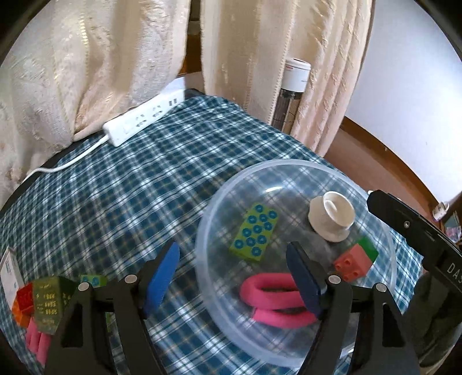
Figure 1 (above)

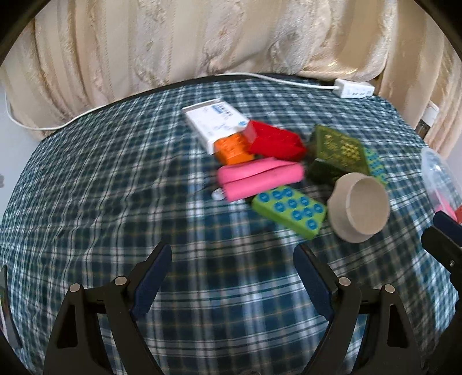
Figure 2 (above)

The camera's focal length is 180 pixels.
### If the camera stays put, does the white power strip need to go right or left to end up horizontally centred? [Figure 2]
left

